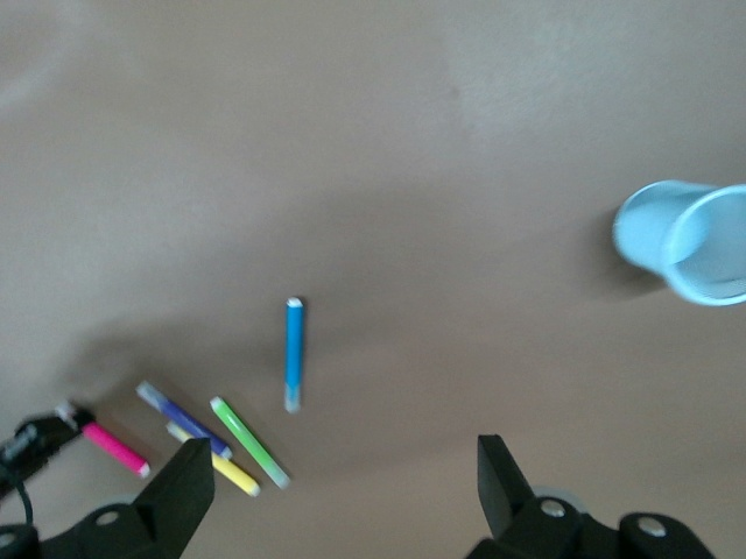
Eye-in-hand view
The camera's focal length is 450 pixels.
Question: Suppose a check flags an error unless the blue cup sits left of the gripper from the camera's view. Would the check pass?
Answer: no

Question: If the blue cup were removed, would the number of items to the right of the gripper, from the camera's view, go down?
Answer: yes

